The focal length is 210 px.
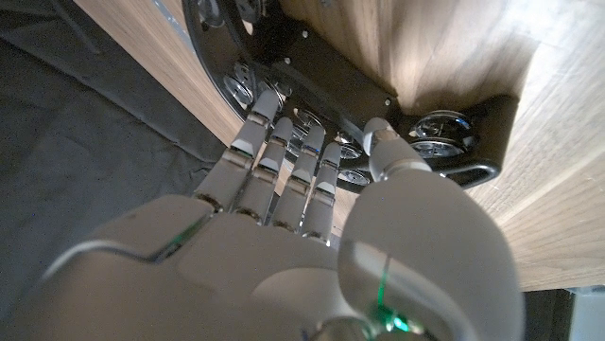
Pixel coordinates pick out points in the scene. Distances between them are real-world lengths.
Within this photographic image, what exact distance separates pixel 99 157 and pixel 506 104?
2.000 ft

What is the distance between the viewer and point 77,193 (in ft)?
1.349

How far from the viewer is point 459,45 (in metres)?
0.115

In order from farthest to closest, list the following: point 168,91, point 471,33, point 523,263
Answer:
point 168,91 → point 523,263 → point 471,33

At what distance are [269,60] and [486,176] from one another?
5.84 inches

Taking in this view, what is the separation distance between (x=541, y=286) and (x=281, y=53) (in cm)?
47.2

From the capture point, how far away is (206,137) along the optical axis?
1.912 feet

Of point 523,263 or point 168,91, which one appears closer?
point 523,263

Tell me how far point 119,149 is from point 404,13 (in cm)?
55.4

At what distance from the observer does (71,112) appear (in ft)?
1.231

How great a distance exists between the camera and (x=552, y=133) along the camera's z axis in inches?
5.05

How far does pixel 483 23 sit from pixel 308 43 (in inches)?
3.86

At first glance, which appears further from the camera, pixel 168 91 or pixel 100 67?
pixel 168 91

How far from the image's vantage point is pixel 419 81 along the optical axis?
145 mm

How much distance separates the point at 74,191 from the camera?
40.7cm

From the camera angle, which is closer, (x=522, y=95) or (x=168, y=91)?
(x=522, y=95)

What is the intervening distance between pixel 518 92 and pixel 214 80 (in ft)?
0.736

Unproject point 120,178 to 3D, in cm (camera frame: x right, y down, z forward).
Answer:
(-40.4, 0.1, 45.7)

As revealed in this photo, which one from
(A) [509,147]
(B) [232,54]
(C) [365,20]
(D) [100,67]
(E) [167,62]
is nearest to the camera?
(C) [365,20]

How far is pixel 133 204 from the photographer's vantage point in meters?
0.490

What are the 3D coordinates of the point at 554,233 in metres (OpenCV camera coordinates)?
(0.241, 0.050, 0.204)

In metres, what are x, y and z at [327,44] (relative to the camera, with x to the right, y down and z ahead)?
(0.016, -0.090, 0.153)

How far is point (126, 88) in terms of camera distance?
1.387 ft
